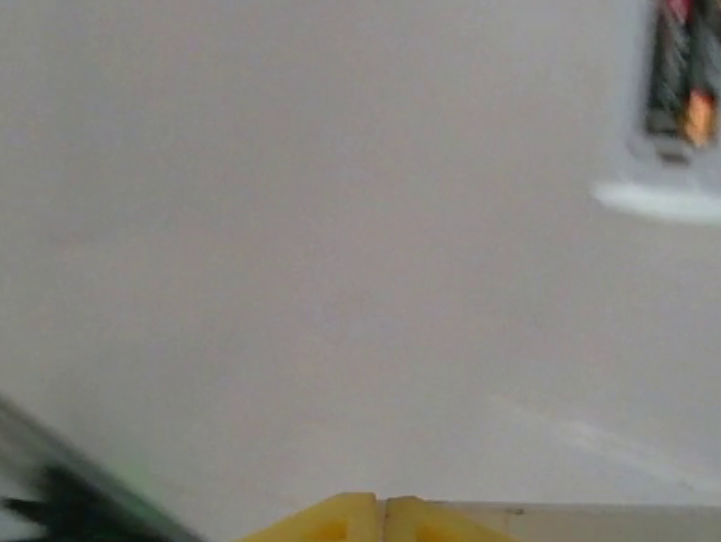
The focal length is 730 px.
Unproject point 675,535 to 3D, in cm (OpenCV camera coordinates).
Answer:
(4.3, 3.6, 9.8)

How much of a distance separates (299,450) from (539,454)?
12.8 centimetres

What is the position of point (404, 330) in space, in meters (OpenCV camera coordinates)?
(0.018, 0.025, 0.300)

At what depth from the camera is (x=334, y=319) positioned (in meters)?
0.324

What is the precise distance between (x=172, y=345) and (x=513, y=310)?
0.697 feet

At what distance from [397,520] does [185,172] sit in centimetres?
31.8

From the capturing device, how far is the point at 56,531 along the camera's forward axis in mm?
497

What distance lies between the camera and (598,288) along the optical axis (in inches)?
9.67

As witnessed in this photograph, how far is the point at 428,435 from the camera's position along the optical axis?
0.985ft

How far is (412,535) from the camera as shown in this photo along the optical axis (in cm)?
7.8

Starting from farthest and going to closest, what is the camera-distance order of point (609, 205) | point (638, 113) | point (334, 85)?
point (334, 85) → point (609, 205) → point (638, 113)

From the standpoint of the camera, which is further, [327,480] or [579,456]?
[327,480]

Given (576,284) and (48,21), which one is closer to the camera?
(576,284)

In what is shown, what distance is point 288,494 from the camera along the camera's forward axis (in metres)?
0.361

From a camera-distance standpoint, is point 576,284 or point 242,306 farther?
point 242,306

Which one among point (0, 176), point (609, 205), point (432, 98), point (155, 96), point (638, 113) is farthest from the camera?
point (0, 176)

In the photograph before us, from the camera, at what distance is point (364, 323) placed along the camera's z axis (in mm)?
313

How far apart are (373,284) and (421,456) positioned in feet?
0.245

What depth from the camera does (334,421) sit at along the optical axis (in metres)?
0.333

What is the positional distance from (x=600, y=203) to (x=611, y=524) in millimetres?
160

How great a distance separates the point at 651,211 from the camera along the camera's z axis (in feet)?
0.740

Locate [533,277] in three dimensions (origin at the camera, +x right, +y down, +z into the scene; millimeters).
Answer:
(63, 2, 260)

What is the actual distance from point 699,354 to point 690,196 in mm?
55
